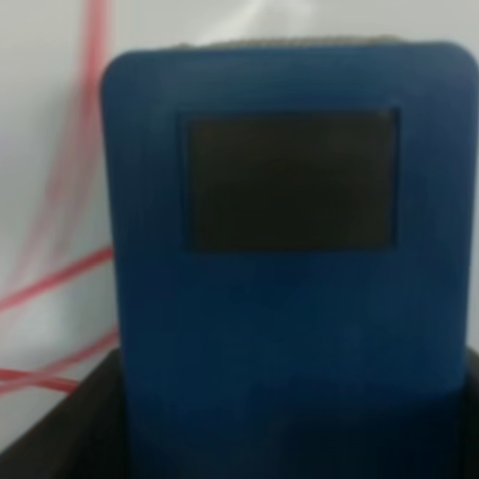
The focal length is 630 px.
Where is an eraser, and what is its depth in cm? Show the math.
Pixel: (291, 207)
Endpoints: (115, 269), (469, 269)
Span in pixels = 469 - 115 = 354 px
True span ≈ 5.0 cm
Distance = focal length × true span / span in pixels = 630 × 5.0 / 354 = 8.9 cm
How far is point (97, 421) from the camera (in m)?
0.089
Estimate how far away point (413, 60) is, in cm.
8.3
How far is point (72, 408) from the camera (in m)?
0.091
